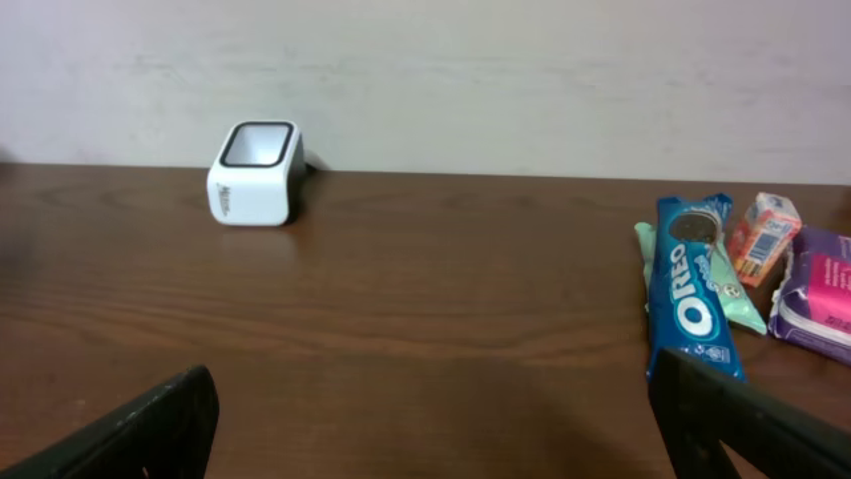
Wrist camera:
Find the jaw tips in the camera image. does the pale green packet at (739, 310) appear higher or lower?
higher

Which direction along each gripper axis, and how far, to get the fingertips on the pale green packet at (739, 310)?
right 0.250 m, down 0.121 m, forward 0.213 m

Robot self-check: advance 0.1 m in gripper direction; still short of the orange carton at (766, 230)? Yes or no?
yes

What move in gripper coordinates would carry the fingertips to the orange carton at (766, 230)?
right 0.302 m, down 0.079 m, forward 0.275 m

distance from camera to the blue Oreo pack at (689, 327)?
0.302 m

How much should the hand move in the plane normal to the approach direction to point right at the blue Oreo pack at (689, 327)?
right 0.187 m, down 0.112 m

